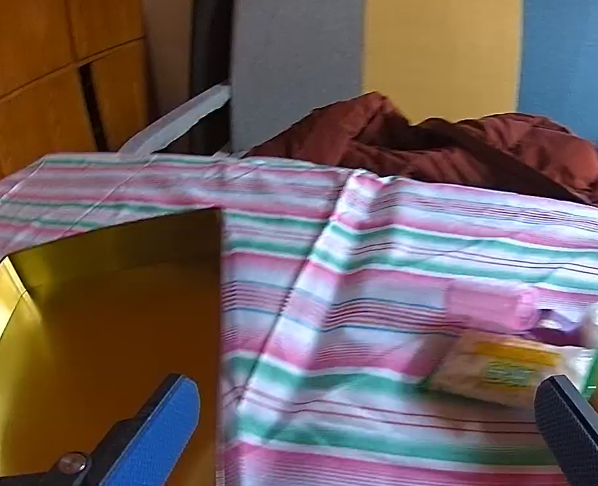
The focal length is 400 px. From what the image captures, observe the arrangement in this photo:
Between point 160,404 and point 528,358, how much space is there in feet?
0.709

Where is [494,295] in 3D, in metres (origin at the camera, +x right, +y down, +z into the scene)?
(0.134, 0.036, 0.254)

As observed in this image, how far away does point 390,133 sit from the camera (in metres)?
0.631

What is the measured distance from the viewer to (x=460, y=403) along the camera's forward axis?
0.236 meters

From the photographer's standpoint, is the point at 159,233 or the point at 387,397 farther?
the point at 159,233

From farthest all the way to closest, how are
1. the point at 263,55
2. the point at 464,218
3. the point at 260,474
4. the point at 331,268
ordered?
the point at 263,55 → the point at 464,218 → the point at 331,268 → the point at 260,474

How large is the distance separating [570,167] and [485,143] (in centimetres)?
14.1

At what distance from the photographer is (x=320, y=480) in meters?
0.206

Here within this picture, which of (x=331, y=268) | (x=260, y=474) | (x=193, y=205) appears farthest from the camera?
(x=193, y=205)

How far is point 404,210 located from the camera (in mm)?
429

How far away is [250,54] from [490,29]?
2.054ft

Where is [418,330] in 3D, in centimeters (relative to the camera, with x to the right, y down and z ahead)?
(8.9, 6.7, 29.2)

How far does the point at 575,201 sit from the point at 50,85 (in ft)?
4.308

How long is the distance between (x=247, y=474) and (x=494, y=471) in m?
0.151

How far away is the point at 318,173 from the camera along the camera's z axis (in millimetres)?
518

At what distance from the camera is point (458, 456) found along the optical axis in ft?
0.674

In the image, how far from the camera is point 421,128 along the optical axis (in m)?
0.602

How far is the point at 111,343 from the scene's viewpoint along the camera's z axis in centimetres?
31.7

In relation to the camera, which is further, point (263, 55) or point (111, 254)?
point (263, 55)

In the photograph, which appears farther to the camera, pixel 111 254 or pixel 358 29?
pixel 358 29

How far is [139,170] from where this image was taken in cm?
61.0

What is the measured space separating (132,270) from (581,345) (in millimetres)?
406

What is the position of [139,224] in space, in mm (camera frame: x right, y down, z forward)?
(-156, -19, 373)
